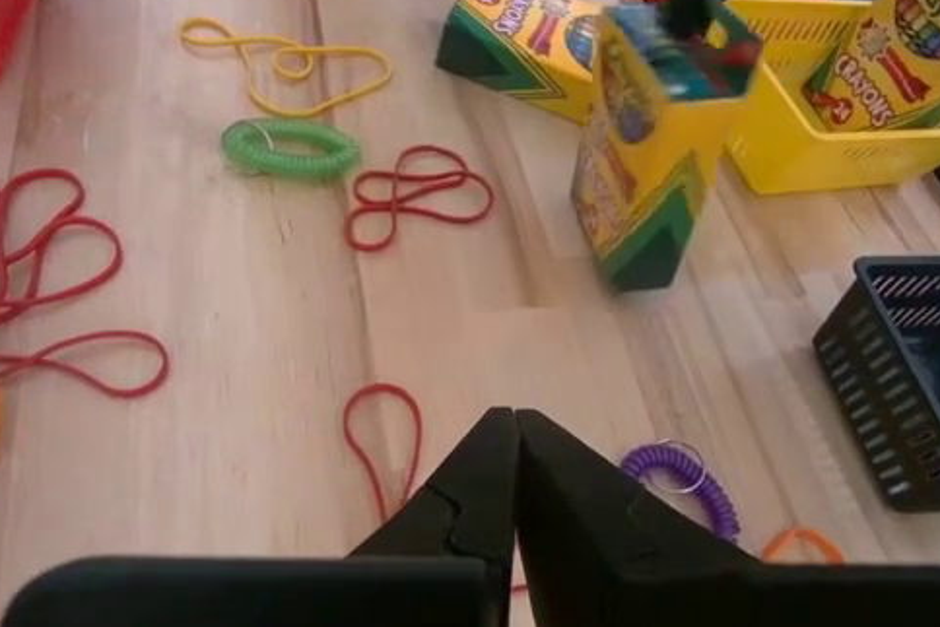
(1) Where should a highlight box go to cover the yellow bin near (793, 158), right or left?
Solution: Right.
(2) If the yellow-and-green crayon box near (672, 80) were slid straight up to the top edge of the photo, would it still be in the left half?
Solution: No.
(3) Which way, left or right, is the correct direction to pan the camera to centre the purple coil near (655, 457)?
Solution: Right.
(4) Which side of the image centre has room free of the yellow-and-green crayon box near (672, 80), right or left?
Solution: Left.
